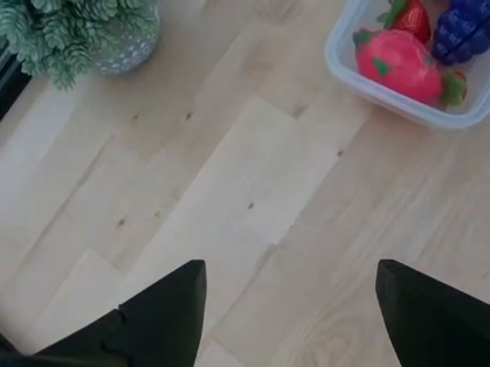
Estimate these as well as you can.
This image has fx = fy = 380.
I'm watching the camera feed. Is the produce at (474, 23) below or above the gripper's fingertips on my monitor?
In the picture, the produce at (474, 23) is above the gripper's fingertips.
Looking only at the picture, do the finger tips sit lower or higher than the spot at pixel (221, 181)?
The finger tips are lower in the picture.
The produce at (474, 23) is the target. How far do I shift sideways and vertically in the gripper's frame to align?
It's 14.1 centimetres right and 9.1 centimetres up.
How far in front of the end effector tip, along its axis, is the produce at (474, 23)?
I'd say 20.0 centimetres.
